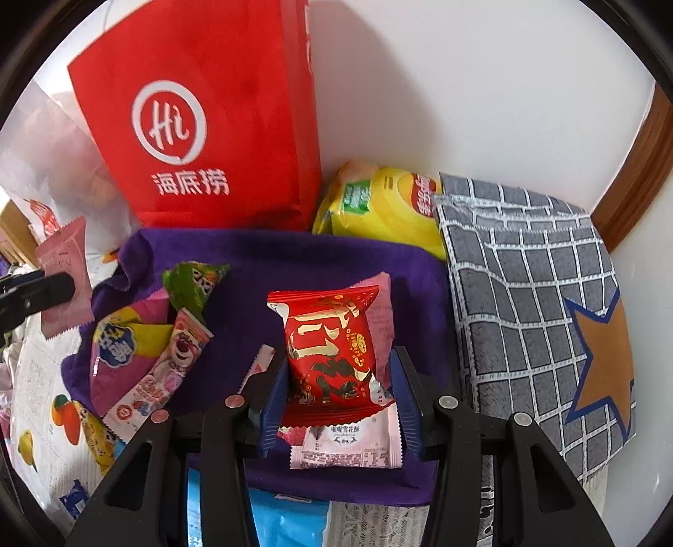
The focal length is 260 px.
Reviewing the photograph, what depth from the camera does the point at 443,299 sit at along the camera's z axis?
196mm

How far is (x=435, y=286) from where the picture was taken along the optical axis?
203 millimetres

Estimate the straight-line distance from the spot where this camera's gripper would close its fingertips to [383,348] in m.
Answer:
0.042

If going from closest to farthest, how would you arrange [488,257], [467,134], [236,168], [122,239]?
[236,168], [488,257], [467,134], [122,239]

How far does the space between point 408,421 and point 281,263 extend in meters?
0.196

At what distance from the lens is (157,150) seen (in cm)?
16.4

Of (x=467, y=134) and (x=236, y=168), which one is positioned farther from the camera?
(x=467, y=134)

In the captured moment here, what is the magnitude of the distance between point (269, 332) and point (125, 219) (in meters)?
0.264

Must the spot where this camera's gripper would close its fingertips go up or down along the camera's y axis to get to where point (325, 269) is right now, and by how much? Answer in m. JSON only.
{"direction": "up", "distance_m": 0.052}

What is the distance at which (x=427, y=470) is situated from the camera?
128 millimetres

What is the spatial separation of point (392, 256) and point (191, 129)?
0.664 feet

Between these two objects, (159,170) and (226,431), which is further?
(159,170)

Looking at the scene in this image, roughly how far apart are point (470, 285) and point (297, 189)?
6.18 inches

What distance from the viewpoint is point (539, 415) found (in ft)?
0.481

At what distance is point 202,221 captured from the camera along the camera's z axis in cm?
24.0

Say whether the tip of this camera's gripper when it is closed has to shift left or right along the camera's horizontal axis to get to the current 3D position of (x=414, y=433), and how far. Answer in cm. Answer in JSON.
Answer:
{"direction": "right", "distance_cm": 2.2}

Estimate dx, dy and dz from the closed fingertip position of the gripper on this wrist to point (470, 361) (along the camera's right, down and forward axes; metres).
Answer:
(0.086, 0.015, 0.027)

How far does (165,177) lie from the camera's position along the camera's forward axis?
0.192 metres

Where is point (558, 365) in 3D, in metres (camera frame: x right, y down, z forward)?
(0.205, 0.075, 0.173)

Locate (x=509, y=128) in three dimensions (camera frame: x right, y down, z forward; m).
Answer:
(0.196, -0.185, 0.214)

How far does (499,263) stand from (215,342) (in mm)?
275

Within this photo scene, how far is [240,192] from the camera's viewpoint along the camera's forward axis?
8.04 inches

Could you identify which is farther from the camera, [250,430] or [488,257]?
[488,257]

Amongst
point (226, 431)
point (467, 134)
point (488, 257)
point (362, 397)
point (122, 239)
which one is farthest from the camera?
point (122, 239)

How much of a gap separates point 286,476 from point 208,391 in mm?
94

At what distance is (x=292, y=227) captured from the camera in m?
0.240

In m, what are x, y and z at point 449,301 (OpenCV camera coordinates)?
(0.087, 0.012, 0.198)
